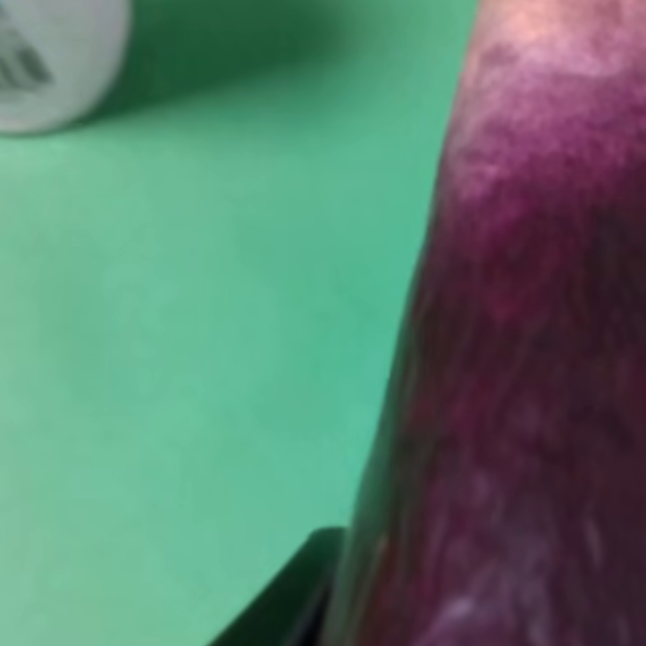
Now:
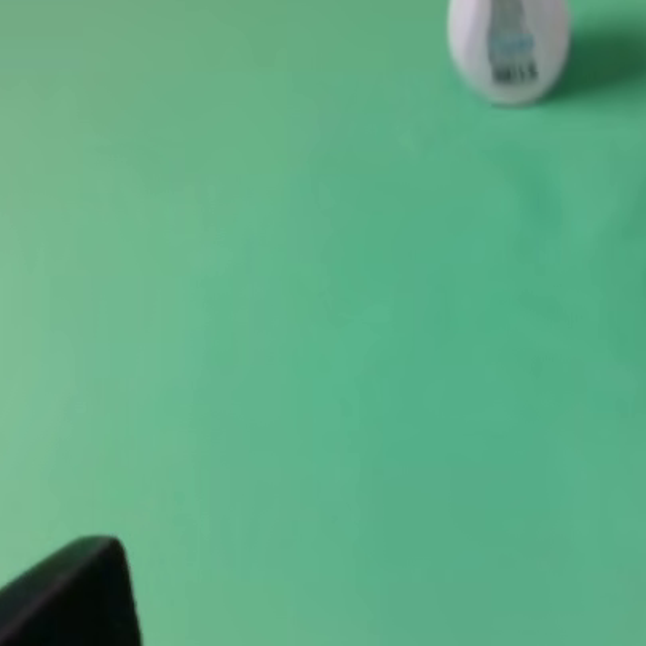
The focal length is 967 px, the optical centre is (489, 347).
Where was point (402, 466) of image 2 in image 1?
out of view
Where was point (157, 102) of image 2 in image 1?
out of view
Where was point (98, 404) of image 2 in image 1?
out of view
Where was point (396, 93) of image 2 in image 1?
out of view
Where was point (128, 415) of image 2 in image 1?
out of view
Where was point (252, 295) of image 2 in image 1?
out of view
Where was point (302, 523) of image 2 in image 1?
out of view
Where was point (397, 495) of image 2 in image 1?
out of view
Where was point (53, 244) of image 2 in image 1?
out of view
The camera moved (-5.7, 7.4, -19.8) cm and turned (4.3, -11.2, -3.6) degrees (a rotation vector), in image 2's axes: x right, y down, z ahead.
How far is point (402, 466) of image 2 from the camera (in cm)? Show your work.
Match in image 1: out of view, so can't triangulate
Depth ≈ 36.0 cm
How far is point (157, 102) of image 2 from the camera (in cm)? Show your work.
Match in image 1: out of view, so can't triangulate
Depth ≈ 42.9 cm
